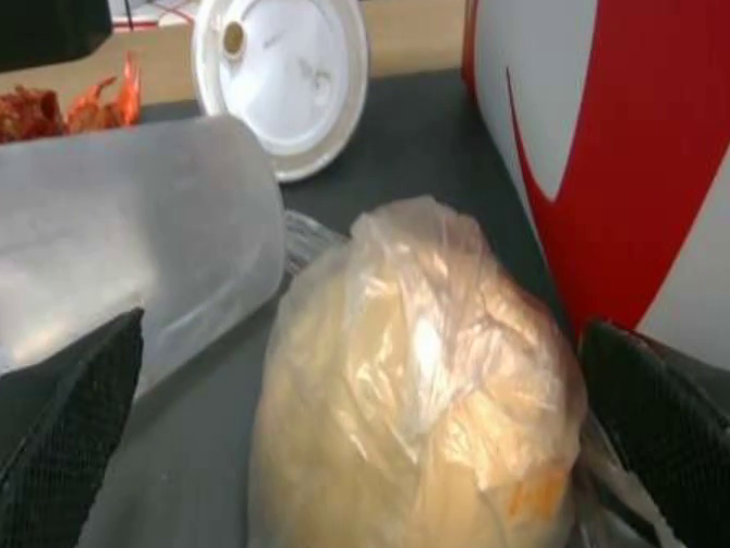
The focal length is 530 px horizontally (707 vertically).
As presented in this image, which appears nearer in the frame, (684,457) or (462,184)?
(684,457)

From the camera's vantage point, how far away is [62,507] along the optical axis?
0.261ft

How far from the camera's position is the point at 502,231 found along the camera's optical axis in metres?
0.24

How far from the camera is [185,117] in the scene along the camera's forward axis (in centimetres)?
38.6

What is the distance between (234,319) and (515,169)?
11.7cm

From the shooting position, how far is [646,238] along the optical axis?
127mm

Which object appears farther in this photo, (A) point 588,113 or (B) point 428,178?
(B) point 428,178

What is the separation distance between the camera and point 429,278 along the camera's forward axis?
10.3cm

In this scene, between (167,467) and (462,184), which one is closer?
(167,467)

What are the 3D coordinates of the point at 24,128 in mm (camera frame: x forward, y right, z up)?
(328, -223, 72)

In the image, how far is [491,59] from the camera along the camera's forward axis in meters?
0.23

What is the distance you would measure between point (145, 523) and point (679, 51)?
156 mm

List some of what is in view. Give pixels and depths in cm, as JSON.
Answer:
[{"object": "paper ball", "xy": [411, 433], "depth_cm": 9.3}]

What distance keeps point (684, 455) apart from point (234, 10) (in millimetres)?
230

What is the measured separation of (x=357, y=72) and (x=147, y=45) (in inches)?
15.22

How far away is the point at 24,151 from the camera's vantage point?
0.14 meters

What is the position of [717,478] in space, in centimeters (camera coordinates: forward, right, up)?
(8.4, 5.4, -2.4)

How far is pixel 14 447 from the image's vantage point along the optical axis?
0.231ft
